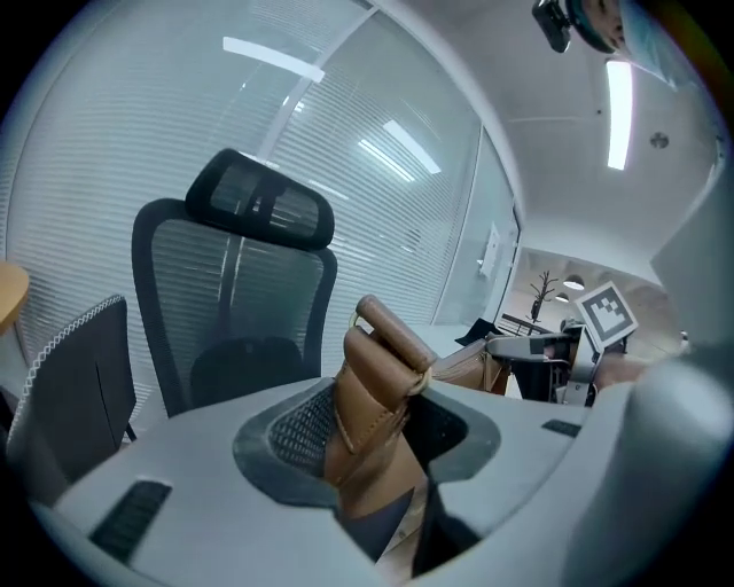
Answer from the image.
Answer this for the image: the spot at pixel (420, 284) closer to the camera than the spot at pixel (290, 165)? no
I'd like the distance from the camera to the spot at pixel (249, 244). approximately 13.8 in
what is distance of the spot at pixel (440, 229) to the camera approximately 34.9 in
whether the spot at pixel (431, 251) is farther from the viewer than the spot at pixel (319, 345) yes
depth of the spot at pixel (460, 142) approximately 31.3 in
